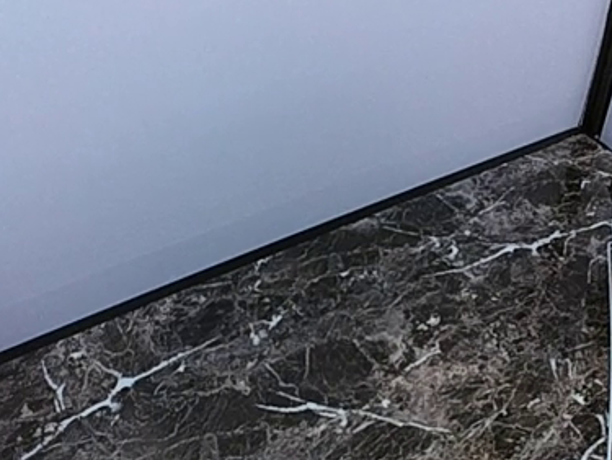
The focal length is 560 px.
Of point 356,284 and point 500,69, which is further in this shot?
point 500,69

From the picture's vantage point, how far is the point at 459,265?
0.602 m

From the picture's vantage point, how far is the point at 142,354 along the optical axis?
1.725ft

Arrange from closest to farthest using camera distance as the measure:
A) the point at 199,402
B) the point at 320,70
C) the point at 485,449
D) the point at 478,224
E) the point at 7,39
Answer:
the point at 7,39 → the point at 485,449 → the point at 199,402 → the point at 320,70 → the point at 478,224

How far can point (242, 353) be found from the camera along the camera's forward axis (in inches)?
20.64

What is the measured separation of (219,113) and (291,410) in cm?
28.6

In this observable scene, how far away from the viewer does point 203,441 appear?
0.454 meters

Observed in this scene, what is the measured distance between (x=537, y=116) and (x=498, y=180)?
0.503ft

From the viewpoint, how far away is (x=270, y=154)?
23.16 inches

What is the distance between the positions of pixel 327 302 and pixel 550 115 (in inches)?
19.33

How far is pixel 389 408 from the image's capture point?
0.472 m

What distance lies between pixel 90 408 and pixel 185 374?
97mm

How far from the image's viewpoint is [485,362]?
501mm

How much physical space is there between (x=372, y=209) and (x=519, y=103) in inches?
10.99

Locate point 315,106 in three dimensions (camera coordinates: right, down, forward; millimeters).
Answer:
(10, -130, 583)

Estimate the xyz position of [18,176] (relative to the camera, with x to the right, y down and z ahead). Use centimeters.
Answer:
(-26.0, -4.9, 46.0)

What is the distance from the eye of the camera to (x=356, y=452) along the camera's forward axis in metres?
0.440

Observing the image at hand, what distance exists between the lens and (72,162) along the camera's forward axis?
0.482 meters

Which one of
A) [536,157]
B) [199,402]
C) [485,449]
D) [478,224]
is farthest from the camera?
[536,157]

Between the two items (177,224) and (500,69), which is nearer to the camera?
(177,224)

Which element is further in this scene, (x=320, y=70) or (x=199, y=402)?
(x=320, y=70)

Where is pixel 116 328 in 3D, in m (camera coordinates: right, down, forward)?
(-0.196, 0.101, 0.551)

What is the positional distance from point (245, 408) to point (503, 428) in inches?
8.99
